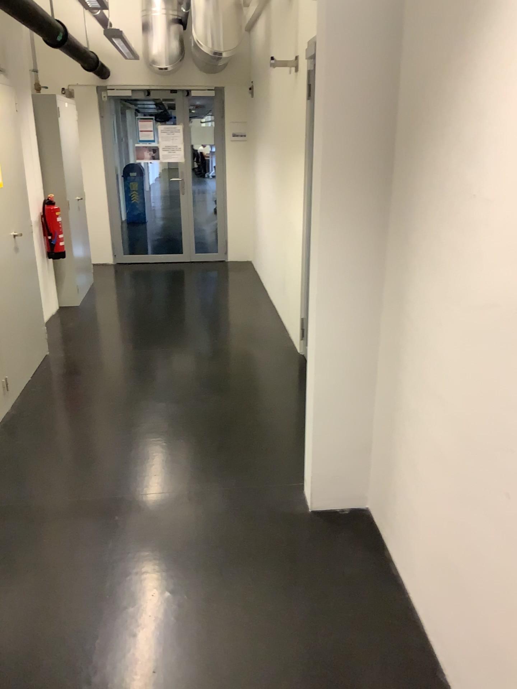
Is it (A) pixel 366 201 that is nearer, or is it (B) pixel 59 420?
(A) pixel 366 201

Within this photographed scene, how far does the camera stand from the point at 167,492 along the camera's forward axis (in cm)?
263

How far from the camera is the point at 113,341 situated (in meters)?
4.55

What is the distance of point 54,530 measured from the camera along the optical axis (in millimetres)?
2369

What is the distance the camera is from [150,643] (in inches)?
73.6

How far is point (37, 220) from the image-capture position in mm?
3949

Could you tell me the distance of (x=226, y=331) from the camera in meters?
4.78

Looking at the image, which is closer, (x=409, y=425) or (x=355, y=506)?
(x=409, y=425)

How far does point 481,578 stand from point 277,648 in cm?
74

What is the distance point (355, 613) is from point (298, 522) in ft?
1.67

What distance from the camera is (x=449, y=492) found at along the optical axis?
5.51ft

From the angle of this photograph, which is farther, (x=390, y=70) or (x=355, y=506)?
(x=355, y=506)

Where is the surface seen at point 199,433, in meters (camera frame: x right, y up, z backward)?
(-0.32, -0.53, -3.16)

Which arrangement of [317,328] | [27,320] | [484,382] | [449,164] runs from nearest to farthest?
[484,382]
[449,164]
[317,328]
[27,320]

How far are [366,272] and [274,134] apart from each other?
312 centimetres

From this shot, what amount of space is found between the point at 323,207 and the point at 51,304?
131 inches

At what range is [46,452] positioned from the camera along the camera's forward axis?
9.68 feet

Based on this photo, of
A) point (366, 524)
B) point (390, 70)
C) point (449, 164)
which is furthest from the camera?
point (366, 524)

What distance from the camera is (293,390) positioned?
12.0ft

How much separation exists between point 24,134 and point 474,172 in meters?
3.24

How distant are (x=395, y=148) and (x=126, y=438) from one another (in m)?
2.01

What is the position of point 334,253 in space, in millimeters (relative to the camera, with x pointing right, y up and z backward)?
(284, 312, -2129)

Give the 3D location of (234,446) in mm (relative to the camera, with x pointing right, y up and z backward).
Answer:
(-122, -581, -3027)
